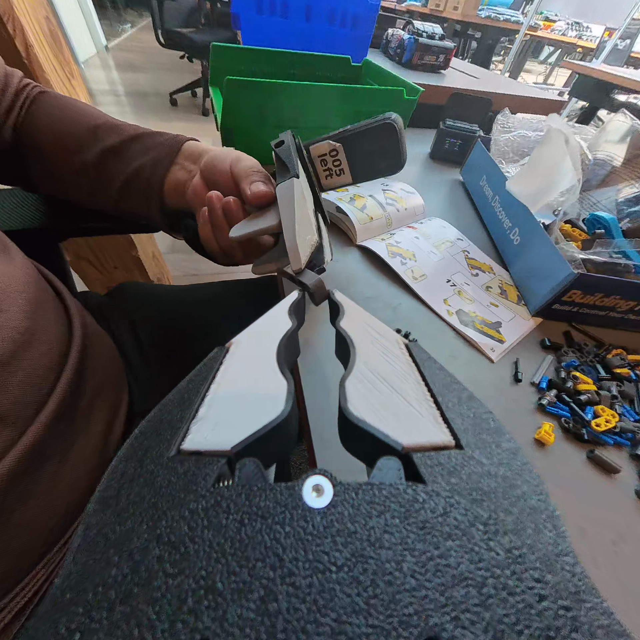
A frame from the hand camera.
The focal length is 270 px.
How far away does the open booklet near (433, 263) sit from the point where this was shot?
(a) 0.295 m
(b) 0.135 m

(a) 0.295 m

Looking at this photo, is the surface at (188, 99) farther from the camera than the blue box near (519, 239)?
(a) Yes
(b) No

(a) Yes

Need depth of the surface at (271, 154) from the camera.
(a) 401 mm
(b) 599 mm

(a) 401 mm

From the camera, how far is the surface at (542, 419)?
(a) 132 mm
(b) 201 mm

(b) 201 mm

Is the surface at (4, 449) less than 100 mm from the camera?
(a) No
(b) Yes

(a) No

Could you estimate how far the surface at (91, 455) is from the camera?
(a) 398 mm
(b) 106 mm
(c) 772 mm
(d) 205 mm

(d) 205 mm

